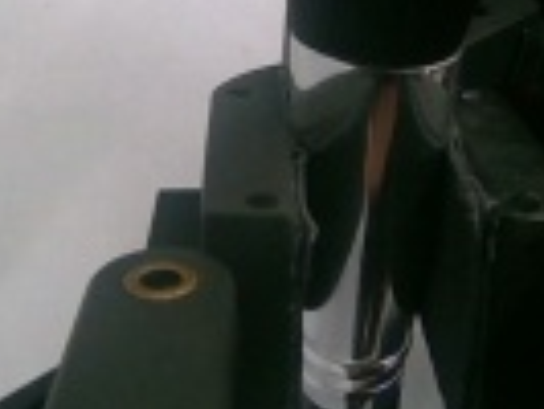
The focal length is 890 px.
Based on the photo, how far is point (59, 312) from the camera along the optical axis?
0.213m

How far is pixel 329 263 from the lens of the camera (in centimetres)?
9.7

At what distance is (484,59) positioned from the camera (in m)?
0.161

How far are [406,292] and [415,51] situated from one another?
28 millimetres

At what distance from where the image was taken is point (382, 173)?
0.091 m

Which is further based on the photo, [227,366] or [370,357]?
[370,357]

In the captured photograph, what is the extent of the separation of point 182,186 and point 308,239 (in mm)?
174

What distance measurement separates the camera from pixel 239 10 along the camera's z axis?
31.5 cm

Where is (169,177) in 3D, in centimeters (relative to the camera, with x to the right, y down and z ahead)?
(-3.0, -0.8, 25.7)

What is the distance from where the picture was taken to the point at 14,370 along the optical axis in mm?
199

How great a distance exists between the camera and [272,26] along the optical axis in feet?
1.071

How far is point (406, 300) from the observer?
0.100 meters

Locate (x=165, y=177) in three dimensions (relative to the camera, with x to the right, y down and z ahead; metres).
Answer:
(-0.031, -0.008, 0.256)

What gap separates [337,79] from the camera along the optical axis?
0.290ft

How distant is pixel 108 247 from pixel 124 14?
8.1 centimetres

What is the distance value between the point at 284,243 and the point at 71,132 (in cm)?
16.8

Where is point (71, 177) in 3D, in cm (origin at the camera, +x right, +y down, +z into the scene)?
(-5.2, -0.7, 23.1)

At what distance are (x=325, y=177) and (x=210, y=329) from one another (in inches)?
1.07
